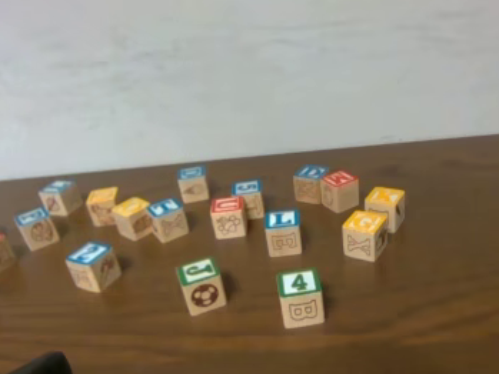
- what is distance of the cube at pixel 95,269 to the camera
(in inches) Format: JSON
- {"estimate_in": 15.4}
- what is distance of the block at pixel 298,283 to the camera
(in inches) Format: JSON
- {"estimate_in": 13.1}
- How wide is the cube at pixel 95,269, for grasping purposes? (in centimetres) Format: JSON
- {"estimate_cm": 3.7}
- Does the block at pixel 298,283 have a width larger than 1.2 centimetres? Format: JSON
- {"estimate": true}
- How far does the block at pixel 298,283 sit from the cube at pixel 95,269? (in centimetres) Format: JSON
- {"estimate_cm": 18.1}
